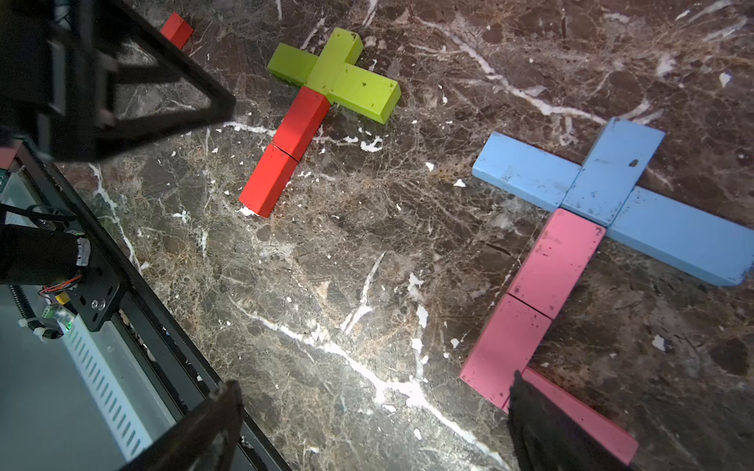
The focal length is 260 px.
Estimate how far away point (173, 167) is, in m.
0.32
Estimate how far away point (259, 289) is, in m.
0.25
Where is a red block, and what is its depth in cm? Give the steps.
Location: (273, 172)
Edge pixels: (251, 210), (284, 152)
Apparent span = √((284 − 251)² + (210 − 152)²) = 67 px
Real span ≈ 6.0 cm
Depth = focal length × real span ÷ apparent span = 260 × 6.0 ÷ 67 = 23.3 cm
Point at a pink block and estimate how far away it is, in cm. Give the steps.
Location: (569, 239)
Edge pixels: (530, 306), (581, 217)
Apparent span = √((581 − 530)² + (306 − 217)²) = 103 px
Real span ≈ 6.0 cm
Depth = focal length × real span ÷ apparent span = 260 × 6.0 ÷ 103 = 15.1 cm
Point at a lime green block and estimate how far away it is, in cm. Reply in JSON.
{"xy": [362, 90], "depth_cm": 23.2}
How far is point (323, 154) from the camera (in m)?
0.25
